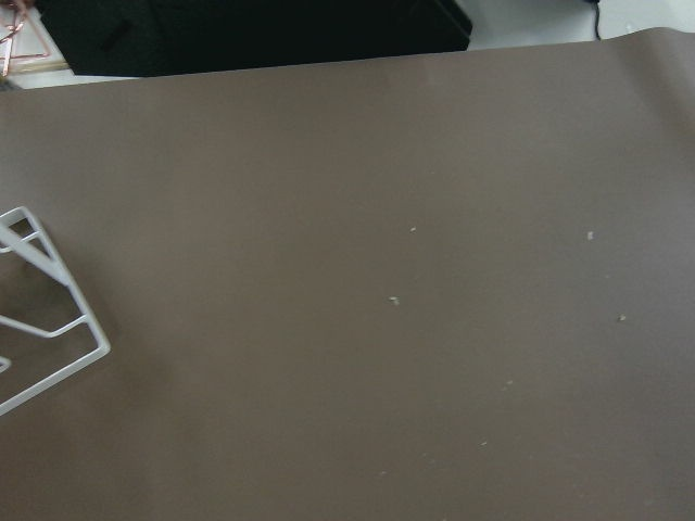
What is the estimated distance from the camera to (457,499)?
1.100ft

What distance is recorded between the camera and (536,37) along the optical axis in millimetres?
610

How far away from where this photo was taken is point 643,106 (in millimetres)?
453

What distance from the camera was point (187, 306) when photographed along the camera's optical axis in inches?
14.53

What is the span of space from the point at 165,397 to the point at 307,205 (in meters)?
0.176

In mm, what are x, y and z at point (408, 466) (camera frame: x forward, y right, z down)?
(341, 41, 137)

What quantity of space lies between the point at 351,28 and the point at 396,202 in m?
0.194

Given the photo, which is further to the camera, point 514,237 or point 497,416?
point 514,237

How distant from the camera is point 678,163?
1.424 feet

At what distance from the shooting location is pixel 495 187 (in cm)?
41.7

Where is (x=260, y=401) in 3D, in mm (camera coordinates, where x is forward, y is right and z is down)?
(350, -61, 95)

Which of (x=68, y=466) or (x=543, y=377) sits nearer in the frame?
(x=68, y=466)

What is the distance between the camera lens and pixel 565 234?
0.405 m

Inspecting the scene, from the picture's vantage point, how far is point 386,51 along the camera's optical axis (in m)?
0.506

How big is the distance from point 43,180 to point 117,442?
0.212 meters

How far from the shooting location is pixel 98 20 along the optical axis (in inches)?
18.78

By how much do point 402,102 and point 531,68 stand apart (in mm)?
127

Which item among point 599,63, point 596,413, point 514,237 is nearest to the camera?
point 596,413

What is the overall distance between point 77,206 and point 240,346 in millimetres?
170

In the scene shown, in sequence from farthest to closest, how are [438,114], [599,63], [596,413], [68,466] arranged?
[599,63] → [438,114] → [596,413] → [68,466]

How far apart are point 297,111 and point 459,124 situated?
0.141 metres

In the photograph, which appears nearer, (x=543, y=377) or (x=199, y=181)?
(x=543, y=377)

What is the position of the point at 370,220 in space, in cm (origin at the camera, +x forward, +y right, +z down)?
(40.1, 1.8, -3.4)
